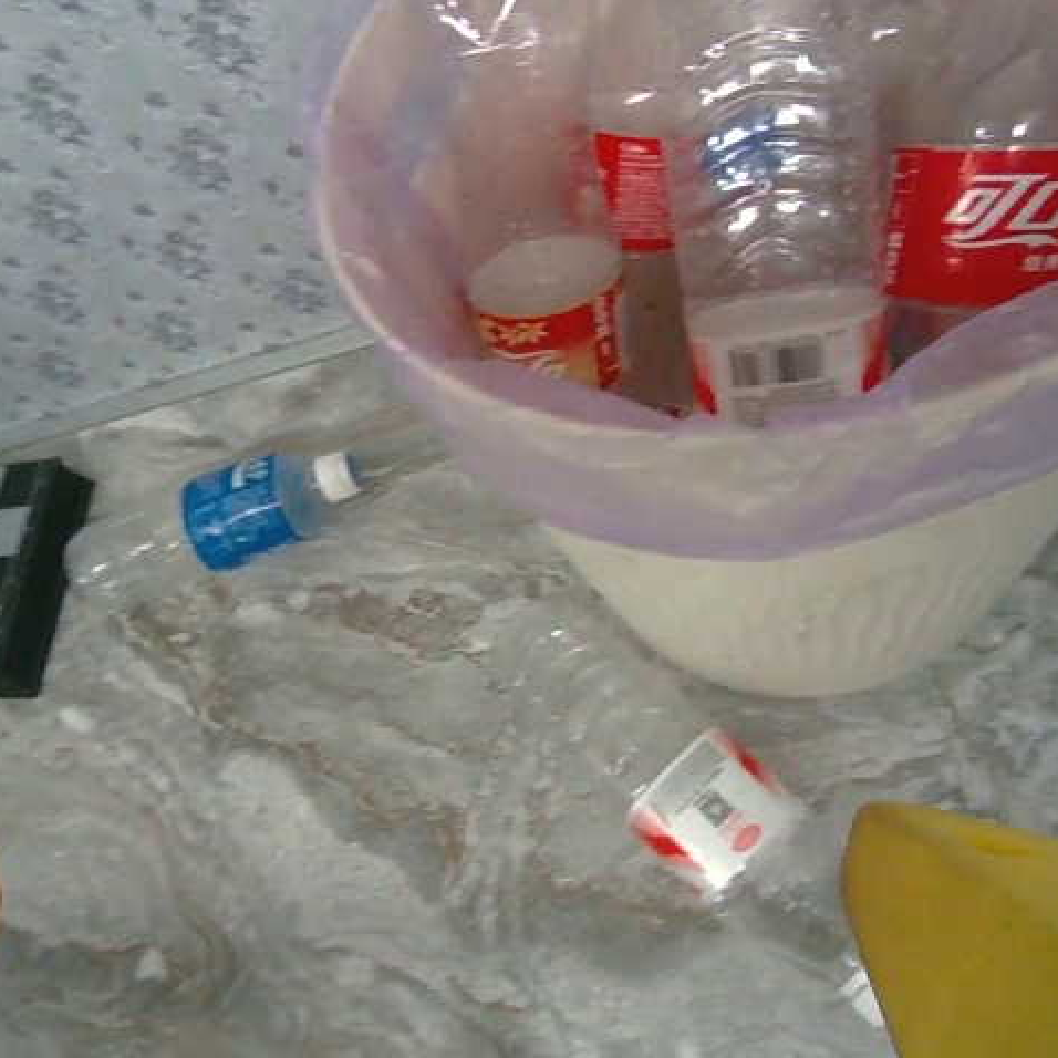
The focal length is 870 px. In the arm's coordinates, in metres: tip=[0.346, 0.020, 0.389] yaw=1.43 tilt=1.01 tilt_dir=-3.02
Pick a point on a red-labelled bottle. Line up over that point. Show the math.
Red-labelled bottle: pixel (709, 804)
Going straight down, the gripper lands at: (732, 968)
Offset right in the picture ~ 0.008 m (measured parallel to the ground, though from here the point appears left of the landing spot)
Offset up in the picture ~ 0.061 m
Picture right, in the arm's axes = (cos(yaw), sin(yaw)) = (cos(1.43), sin(1.43)) = (0.140, 0.990)
Picture up, in the arm's axes = (-sin(yaw), cos(yaw)) = (-0.990, 0.140)
Move = offset right * picture right + offset up * picture up = 0.008 * (0.140, 0.990) + 0.061 * (-0.990, 0.140) = (-0.059, 0.016) m
Target = tip + move = (0.346, 0.020) + (-0.059, 0.016) = (0.287, 0.036) m
Distance to move = sqrt((-0.059)**2 + 0.016**2) = 0.061 m
Lined up to begin with (within 0.02 m)? 0.061 >= 0.02, so no
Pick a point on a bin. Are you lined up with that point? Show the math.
Bin: pixel (808, 605)
Going straight down, the gripper lands at: (732, 968)
Offset right in the picture ~ 0.058 m
Offset up in the picture ~ 0.101 m
Picture right, in the arm's axes = (cos(yaw), sin(yaw)) = (cos(1.43), sin(1.43)) = (0.140, 0.990)
Picture up, in the arm's axes = (-sin(yaw), cos(yaw)) = (-0.990, 0.140)
Move = offset right * picture right + offset up * picture up = 0.058 * (0.140, 0.990) + 0.101 * (-0.990, 0.140) = (-0.092, 0.072) m
Target = tip + move = (0.346, 0.020) + (-0.092, 0.072) = (0.254, 0.092) m
Distance to move = sqrt((-0.092)**2 + 0.072**2) = 0.117 m
Lined up (within 0.02 m)? 0.117 >= 0.02, so no
